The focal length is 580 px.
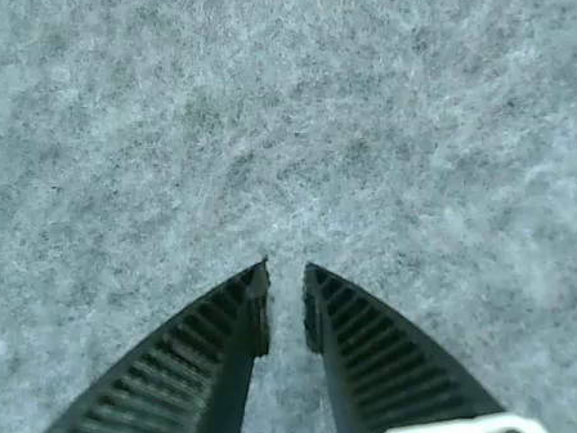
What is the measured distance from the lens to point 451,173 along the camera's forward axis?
12.7 centimetres

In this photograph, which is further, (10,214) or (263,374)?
(10,214)

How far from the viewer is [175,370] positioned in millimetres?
95

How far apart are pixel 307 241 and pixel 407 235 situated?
0.02 metres

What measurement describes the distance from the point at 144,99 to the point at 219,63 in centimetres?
2.2

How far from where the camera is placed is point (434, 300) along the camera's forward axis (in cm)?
12.8

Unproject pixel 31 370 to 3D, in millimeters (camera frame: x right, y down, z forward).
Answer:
(-68, 41, 158)

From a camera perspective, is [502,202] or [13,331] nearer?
[502,202]

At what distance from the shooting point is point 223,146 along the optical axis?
143 mm

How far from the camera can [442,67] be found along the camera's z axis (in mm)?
128

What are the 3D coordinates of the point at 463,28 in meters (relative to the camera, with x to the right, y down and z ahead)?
(0.038, -0.041, 0.126)

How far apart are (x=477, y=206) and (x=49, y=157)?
0.11 m

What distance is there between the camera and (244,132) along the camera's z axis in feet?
0.46

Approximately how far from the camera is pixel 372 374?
0.304ft

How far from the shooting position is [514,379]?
0.12m

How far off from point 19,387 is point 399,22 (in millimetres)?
135

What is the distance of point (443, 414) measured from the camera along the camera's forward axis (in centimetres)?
8.2

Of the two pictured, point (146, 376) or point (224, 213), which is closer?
point (146, 376)

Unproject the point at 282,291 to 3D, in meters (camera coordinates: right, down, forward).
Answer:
(-0.001, 0.018, 0.138)

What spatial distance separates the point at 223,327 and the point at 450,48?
0.08 metres

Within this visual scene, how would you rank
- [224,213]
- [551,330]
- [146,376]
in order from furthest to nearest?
1. [224,213]
2. [551,330]
3. [146,376]

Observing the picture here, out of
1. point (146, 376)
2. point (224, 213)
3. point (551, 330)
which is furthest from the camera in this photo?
point (224, 213)

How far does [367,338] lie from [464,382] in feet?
0.06
